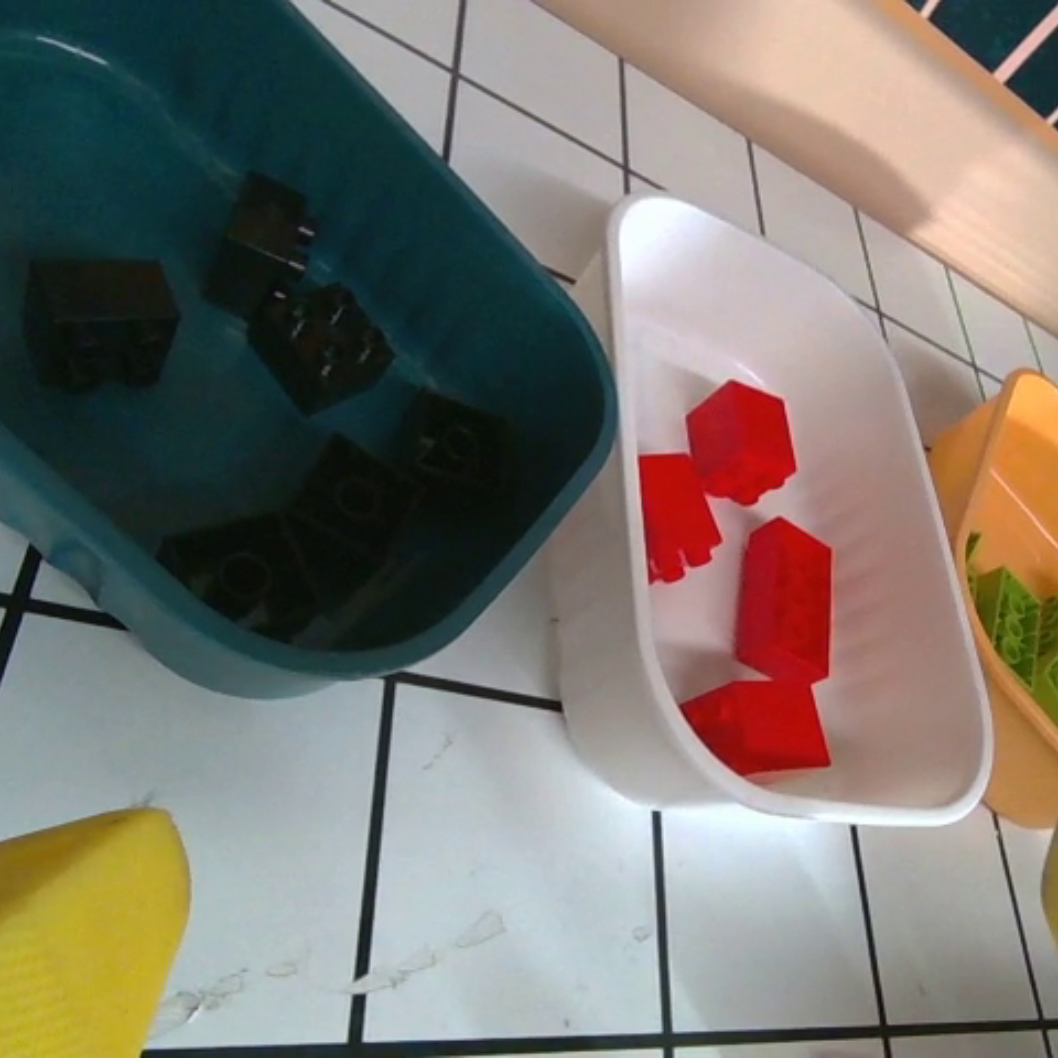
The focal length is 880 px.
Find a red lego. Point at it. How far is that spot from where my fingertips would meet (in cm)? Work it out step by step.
Where the fingertips would meet: pixel (612, 851), depth ~ 9.4 cm
Red lego: pixel (739, 428), depth ~ 36.3 cm
Ahead = object depth - fingertip depth = 36.3 - 9.4 = 26.9 cm
Right of the fingertips ~ 5.7 cm
Down from the fingertips ~ -7.8 cm
Total distance = sqrt(ahead**2 + right**2 + down**2) = sqrt(26.9**2 + 5.7**2 + (-7.8)**2) = 28.6 cm
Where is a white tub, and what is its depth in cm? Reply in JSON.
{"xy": [695, 303], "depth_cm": 39.8}
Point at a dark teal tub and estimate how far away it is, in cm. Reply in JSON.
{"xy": [71, 126], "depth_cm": 27.7}
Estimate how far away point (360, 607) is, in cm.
26.5
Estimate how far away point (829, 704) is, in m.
0.363
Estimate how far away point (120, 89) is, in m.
0.292
